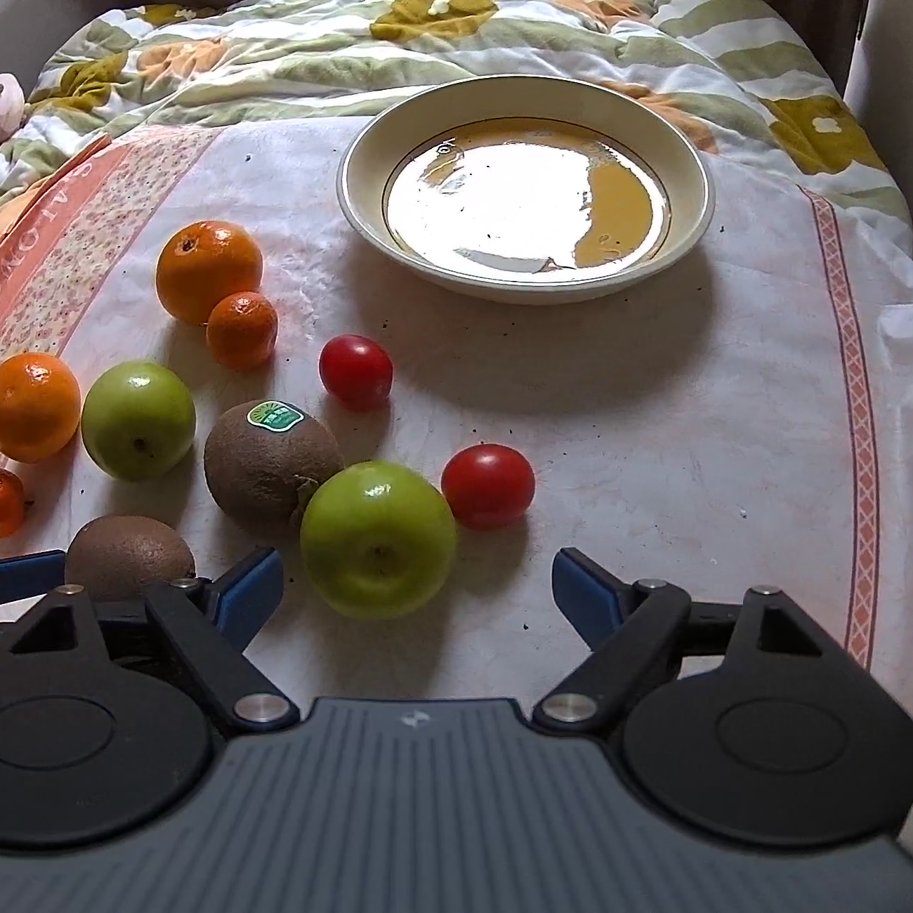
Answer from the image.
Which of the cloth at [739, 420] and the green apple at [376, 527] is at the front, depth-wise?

the green apple

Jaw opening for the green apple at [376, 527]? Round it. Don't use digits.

five centimetres

